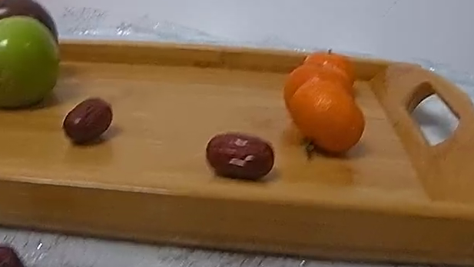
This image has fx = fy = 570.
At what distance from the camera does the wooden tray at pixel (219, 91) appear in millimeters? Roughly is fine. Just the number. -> 395
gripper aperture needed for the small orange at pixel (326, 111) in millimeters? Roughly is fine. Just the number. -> 42
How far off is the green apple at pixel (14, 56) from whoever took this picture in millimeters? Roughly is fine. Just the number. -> 337
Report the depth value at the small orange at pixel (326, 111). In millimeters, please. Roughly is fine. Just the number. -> 284
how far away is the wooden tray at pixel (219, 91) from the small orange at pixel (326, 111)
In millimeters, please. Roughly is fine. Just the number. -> 123
